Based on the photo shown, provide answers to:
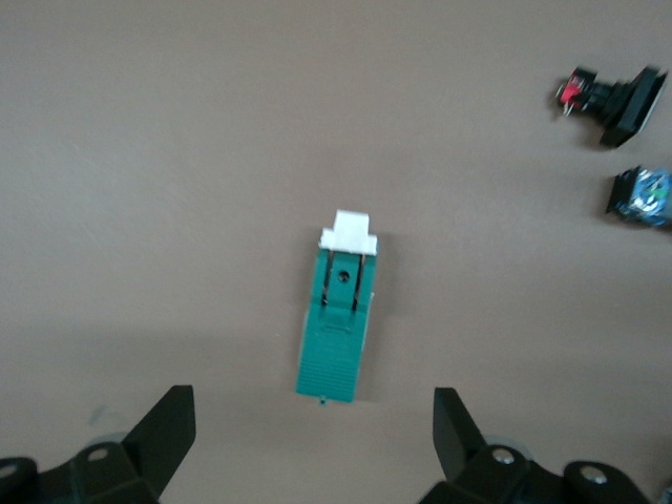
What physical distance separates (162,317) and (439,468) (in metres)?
0.253

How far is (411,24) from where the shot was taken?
1.097 ft

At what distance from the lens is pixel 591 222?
32.6 centimetres

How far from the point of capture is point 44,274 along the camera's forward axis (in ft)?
1.093

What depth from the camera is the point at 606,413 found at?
320 millimetres

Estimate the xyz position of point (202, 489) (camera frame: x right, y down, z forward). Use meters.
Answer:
(-0.110, 0.188, 0.324)

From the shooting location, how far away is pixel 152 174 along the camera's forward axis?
0.334m

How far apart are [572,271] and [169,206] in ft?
1.087

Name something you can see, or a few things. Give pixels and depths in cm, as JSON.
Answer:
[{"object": "load switch", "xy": [342, 315], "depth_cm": 29.4}]

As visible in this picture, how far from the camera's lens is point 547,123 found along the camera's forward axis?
0.329 m

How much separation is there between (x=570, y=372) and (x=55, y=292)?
16.68 inches

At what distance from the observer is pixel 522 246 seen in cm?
32.6

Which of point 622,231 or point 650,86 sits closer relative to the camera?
point 650,86

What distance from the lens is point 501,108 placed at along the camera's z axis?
330mm

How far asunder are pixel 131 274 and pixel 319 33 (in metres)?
0.253

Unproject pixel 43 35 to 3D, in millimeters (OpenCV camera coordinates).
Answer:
(-249, -186, 341)
